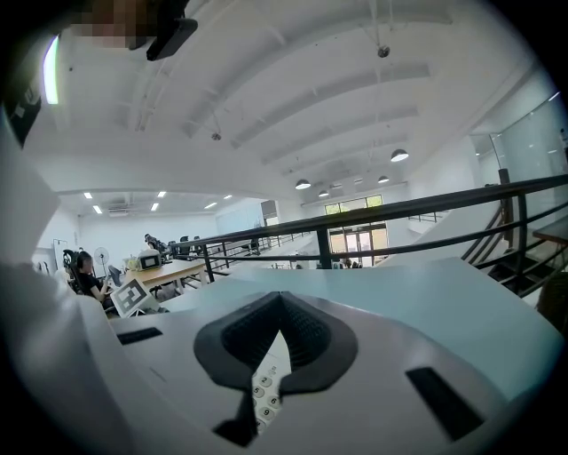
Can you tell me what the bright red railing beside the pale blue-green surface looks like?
The railing is black rather than red, with horizontal bars and upright posts.
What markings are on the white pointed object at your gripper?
It has a cluster of small round, button-like shapes with dark markings on it.
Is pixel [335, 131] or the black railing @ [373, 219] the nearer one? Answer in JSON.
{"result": "black railing @ [373, 219]"}
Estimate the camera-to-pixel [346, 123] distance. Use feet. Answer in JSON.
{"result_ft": 10.7}
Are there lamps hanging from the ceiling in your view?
Yes, there are.
